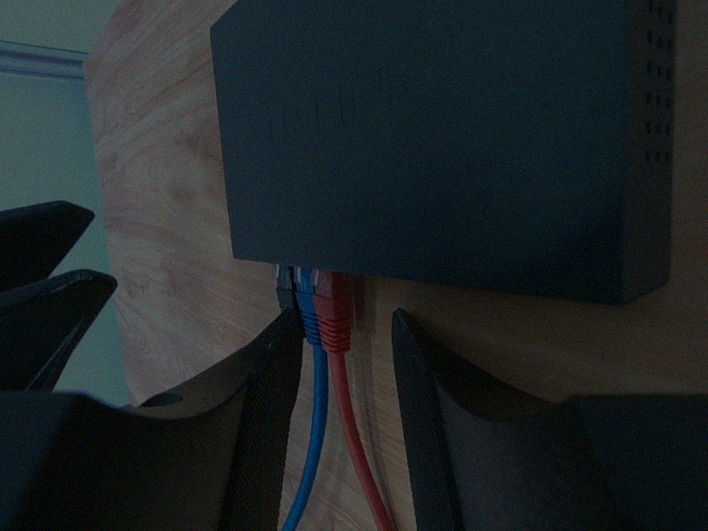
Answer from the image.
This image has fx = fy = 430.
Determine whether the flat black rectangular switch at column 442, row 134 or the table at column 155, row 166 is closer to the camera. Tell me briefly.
The flat black rectangular switch is closer to the camera.
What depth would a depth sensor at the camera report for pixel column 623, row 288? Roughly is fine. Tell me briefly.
Its depth is about 7cm.
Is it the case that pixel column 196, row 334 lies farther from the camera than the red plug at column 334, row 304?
yes
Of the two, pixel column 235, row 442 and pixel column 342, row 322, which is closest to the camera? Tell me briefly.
Closer: pixel column 235, row 442
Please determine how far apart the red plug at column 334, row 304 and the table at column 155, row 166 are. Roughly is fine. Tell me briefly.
27cm
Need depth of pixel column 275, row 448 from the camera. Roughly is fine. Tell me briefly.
Roughly 10cm.
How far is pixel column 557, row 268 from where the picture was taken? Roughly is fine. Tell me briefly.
Roughly 8cm from the viewpoint.
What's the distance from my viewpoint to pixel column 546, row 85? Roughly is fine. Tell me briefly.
Roughly 7cm from the viewpoint.
